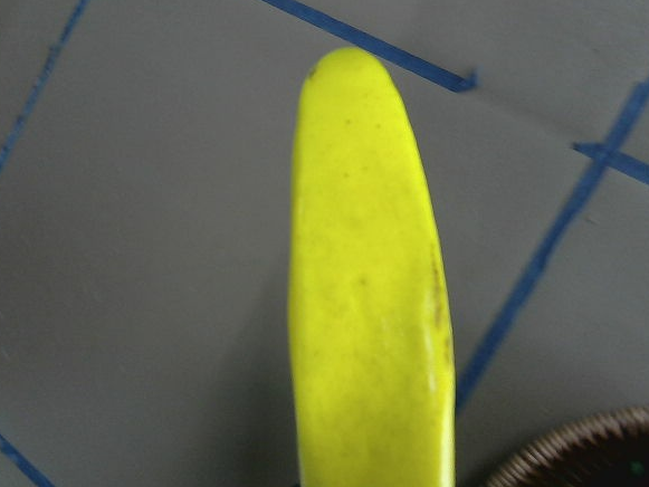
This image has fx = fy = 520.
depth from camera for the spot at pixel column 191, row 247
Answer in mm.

~375mm

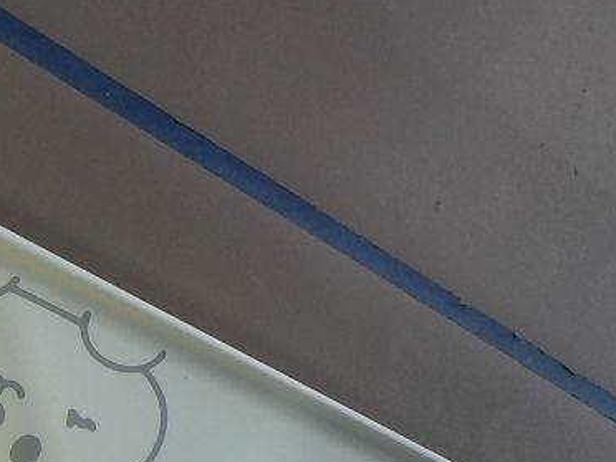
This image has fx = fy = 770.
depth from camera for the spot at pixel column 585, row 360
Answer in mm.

~337mm

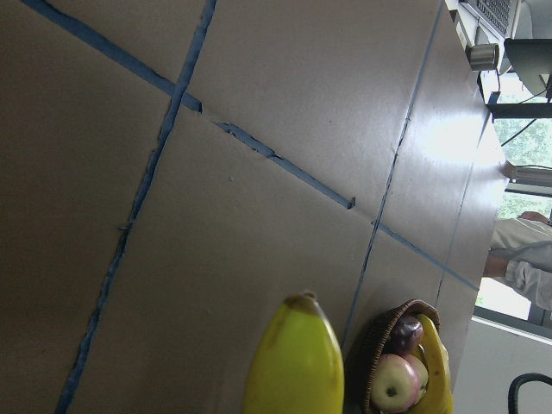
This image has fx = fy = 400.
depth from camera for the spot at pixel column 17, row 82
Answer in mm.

~229mm

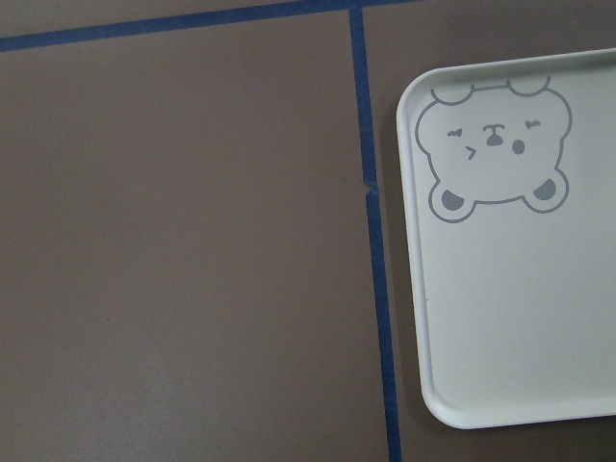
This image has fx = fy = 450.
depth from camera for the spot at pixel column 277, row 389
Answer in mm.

~350mm

